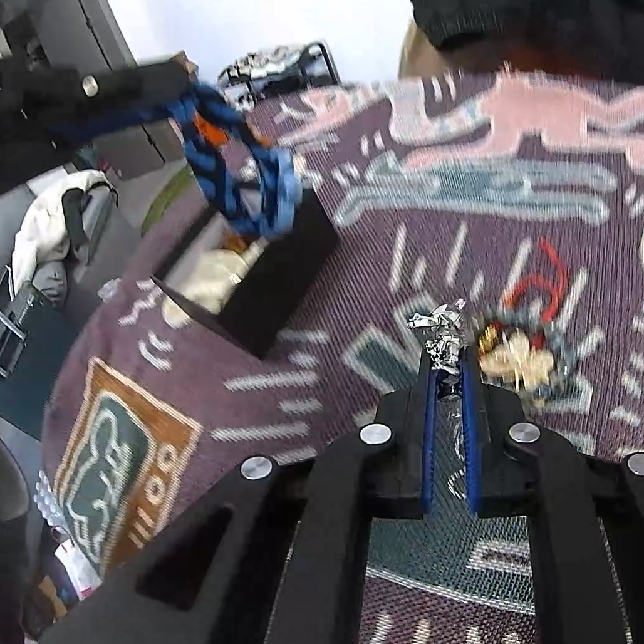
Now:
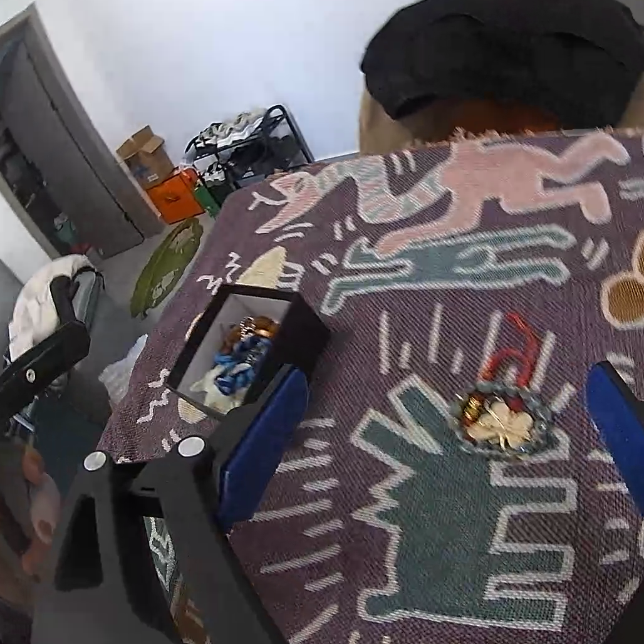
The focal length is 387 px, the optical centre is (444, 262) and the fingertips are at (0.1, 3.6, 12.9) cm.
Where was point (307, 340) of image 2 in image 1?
[311, 244]
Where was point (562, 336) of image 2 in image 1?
[596, 276]
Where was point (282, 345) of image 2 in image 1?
[282, 247]
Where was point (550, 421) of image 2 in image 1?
[573, 366]
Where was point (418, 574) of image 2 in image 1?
[395, 526]
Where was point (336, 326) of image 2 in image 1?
[347, 235]
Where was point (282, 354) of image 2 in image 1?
[280, 257]
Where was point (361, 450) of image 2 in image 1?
[352, 371]
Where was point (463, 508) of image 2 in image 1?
[461, 453]
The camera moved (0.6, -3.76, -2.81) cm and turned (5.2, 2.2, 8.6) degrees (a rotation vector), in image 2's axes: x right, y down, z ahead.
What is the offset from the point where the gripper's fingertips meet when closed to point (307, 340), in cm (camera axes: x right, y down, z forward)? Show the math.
Match in image 1: (311, 244)
Lens distortion: too large to triangulate
Depth by eye ≈ 29.7 cm
Right of the camera ≈ -11.2 cm
Down from the camera ≈ 6.4 cm
From the fingertips = (right, down, depth) - fingertips = (-11.2, 6.4, 29.7) - (0.1, 3.6, 12.9) = (-11.3, 2.8, 16.8) cm
Between the fingers? no
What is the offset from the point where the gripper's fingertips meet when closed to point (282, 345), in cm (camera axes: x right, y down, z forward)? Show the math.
Match in image 1: (282, 247)
Lens distortion: too large to triangulate
Depth by eye ≈ 26.8 cm
Right of the camera ≈ -12.3 cm
Down from the camera ≈ 6.3 cm
From the fingertips = (right, down, depth) - fingertips = (-12.3, 6.3, 26.8) - (0.1, 3.6, 12.9) = (-12.4, 2.7, 13.9) cm
Between the fingers? no
